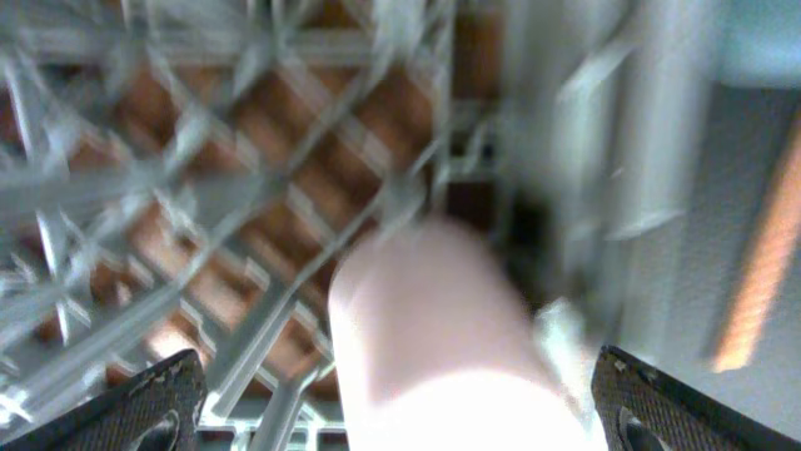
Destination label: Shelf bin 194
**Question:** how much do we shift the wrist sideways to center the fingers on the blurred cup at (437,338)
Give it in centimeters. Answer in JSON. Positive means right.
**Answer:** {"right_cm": 1.0}

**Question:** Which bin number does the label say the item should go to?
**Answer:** The label says it should go to bin 194.

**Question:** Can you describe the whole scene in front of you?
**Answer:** The view is blurry, with a lattice of grey bars on the left over a brown background and a pale pink, rounded, cup-like object at the bottom centre. My two dark, ridged gripper fingers show at the bottom on either side of it. On the right are some grey shapes and an orange strip on a dark grey surface.

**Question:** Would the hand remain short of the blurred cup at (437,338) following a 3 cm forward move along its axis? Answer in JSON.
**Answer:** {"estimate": false}

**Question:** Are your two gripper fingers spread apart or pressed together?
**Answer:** Spread apart

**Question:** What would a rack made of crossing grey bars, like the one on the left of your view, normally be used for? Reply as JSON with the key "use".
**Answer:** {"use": "holding dishes or other items"}

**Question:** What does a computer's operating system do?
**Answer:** It manages the computer's hardware and lets other programs run on it.

